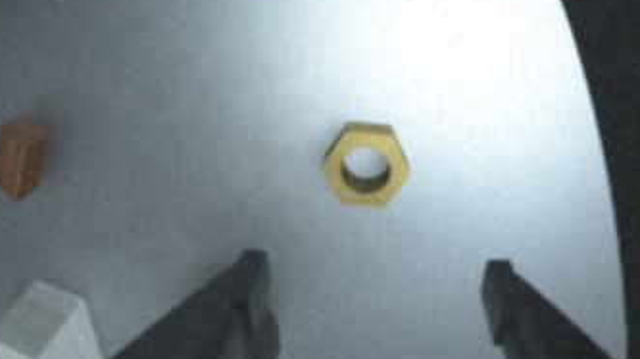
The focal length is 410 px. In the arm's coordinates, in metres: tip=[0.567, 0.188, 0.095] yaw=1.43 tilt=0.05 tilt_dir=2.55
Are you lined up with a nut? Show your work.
Nut: at (360, 185)
Going straight down, the gripper lands at: (376, 161)
Offset right in the picture ≈ -0.009 m
Offset up in the picture ≈ -0.010 m
Picture right, in the arm's axes = (cos(yaw), sin(yaw)) = (cos(1.43), sin(1.43)) = (0.140, 0.990)
Picture up, in the arm's axes = (-sin(yaw), cos(yaw)) = (-0.990, 0.140)
Move = offset right · picture right + offset up · picture up = -0.009 · (0.140, 0.990) + (-0.010) · (-0.990, 0.140) = (0.009, -0.010) m
Target = tip + move = (0.567, 0.188) + (0.009, -0.010) = (0.576, 0.178) m
Length of the move = √(0.009² + (-0.010)²) = 0.013 m
Lined up (within 0.02 m)? 0.013 < 0.02, so yes
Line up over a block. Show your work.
Block: at (20, 156)
Going straight down, the gripper lands at: (376, 161)
Offset right in the picture ≈ -0.223 m
Offset up in the picture ≈ 0.011 m
Picture right, in the arm's axes = (cos(yaw), sin(yaw)) = (cos(1.43), sin(1.43)) = (0.140, 0.990)
Picture up, in the arm's axes = (-sin(yaw), cos(yaw)) = (-0.990, 0.140)
Move = offset right · picture right + offset up · picture up = -0.223 · (0.140, 0.990) + 0.011 · (-0.990, 0.140) = (-0.042, -0.219) m
Target = tip + move = (0.567, 0.188) + (-0.042, -0.219) = (0.525, -0.031) m
Length of the move = √((-0.042)² + (-0.219)²) = 0.223 m
Already lined up (within 0.02 m)? 0.223 ≥ 0.02, so no
